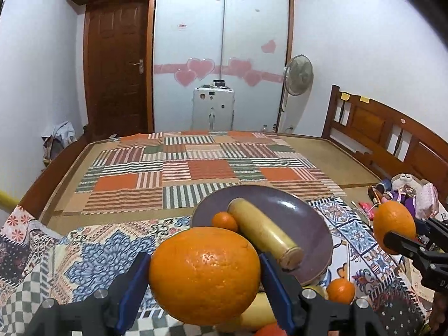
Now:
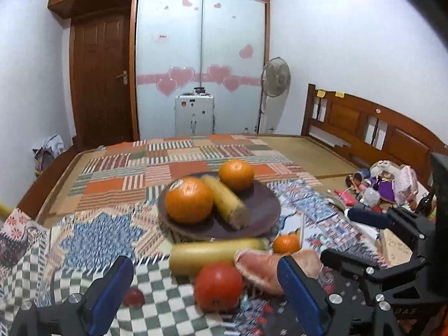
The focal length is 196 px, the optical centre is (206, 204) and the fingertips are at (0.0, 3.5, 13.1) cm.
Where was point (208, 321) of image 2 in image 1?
out of view
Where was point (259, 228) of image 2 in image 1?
[313, 270]
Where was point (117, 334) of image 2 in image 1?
out of view
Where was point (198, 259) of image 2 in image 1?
[254, 321]
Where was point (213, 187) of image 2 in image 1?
[248, 216]
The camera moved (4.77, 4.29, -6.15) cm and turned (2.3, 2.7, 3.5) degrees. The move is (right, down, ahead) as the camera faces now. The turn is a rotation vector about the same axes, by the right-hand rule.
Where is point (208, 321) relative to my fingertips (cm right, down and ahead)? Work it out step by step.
Same point in image 1: out of view, so can't triangulate
Depth: about 16.9 cm
Right of the camera: about 0.3 cm
Down from the camera: about 11.5 cm
From the fingertips = (right, down, depth) - fingertips = (0.3, 11.5, 16.9) - (0.0, 3.5, 13.1) = (0.3, 8.0, 3.8) cm
Between the fingers? no
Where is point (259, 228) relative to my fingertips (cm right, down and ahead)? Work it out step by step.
Same point in image 1: (313, 270)
Lens distortion: too large to triangulate
Depth: about 25.6 cm
Right of the camera: about 7.3 cm
Down from the camera: about 3.3 cm
From the fingertips = (right, down, depth) - fingertips = (7.3, 3.3, 25.6) - (0.0, 3.5, 13.1) = (7.3, -0.2, 12.5) cm
Between the fingers? no
